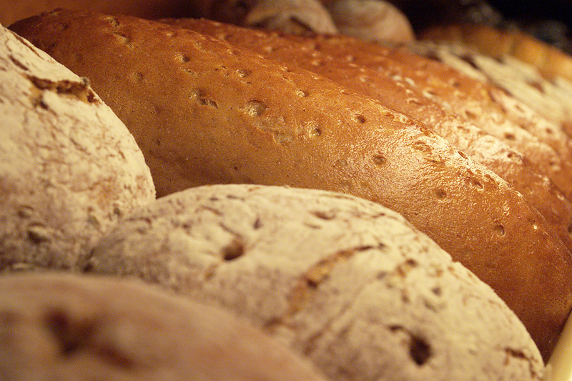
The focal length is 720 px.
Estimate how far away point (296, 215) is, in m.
0.365
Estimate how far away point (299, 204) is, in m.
0.374
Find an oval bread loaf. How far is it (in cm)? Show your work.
Location: (327, 281)
Edge pixels: (123, 220), (538, 352)
Size in pixels = sqrt((538 - 123)^2 + (352 - 220)^2) = 435 px
Physical size ≈ 21.0 cm
Distance = focal length * physical size / size in pixels = 720 * 21.0 / 435 = 34.8 cm
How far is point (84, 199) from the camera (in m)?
0.376
